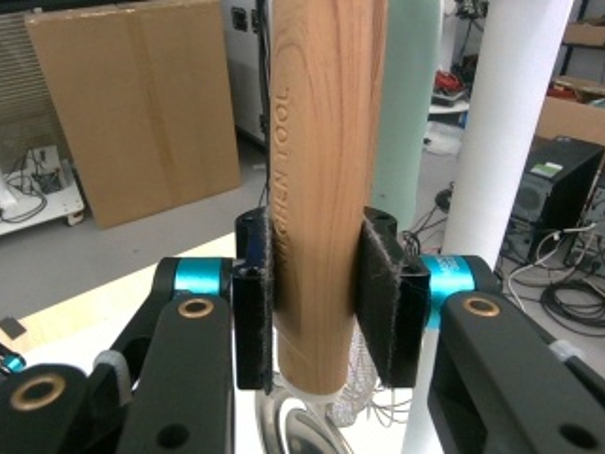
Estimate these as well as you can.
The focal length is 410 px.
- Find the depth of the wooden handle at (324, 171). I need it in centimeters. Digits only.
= 9
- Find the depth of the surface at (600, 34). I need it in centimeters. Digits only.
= 239
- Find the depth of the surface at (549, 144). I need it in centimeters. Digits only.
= 158
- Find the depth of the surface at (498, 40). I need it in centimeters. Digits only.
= 11
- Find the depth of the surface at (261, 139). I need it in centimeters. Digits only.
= 229
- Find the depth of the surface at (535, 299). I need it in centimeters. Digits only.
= 142
